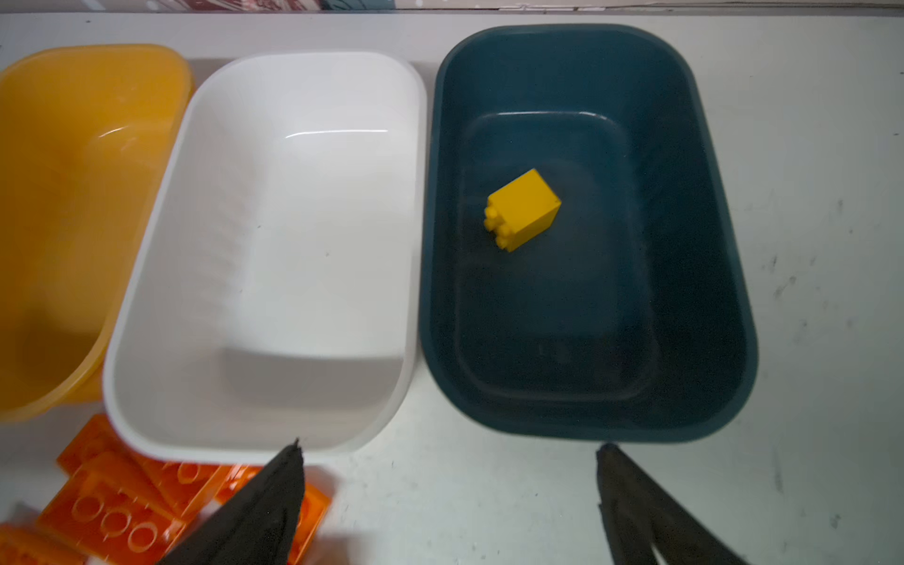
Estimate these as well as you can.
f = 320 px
Operator: Relative to the white tub at (161, 293), which way is the dark teal tub at (709, 293) in the photo: right or left?
Robot: Right
Operator: Would the fingertips undershoot the dark teal tub at (709, 293) if the gripper advanced 6 cm? Return a boolean.
Robot: True
Operator: Would 20 cm of travel straight ahead put the fingertips short of the white tub at (161, 293)? Return a boolean.
Robot: False
